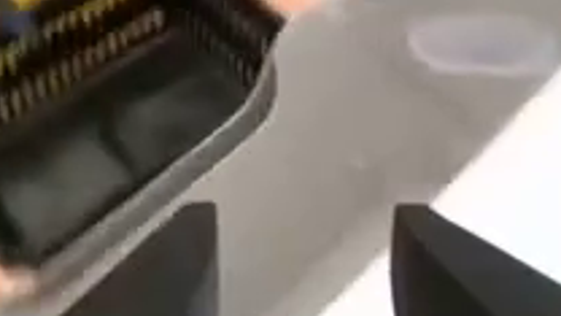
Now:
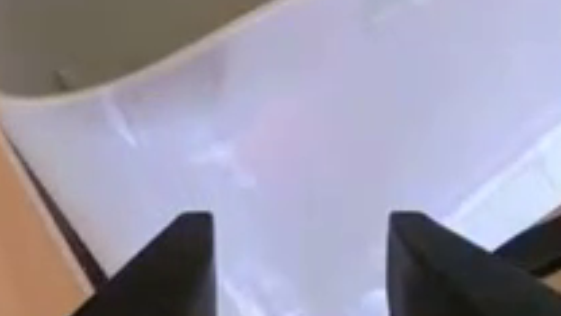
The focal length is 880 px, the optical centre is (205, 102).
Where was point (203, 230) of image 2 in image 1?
on the gripper
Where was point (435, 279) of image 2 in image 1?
on the gripper
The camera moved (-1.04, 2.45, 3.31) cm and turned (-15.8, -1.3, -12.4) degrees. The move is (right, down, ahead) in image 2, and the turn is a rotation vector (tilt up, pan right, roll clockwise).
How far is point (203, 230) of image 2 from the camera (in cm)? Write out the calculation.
In image 1: it moves with the camera, so can't triangulate
Estimated depth ~ 9.8 cm
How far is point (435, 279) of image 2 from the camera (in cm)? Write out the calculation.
In image 1: it moves with the camera, so can't triangulate
Estimated depth ~ 8.3 cm
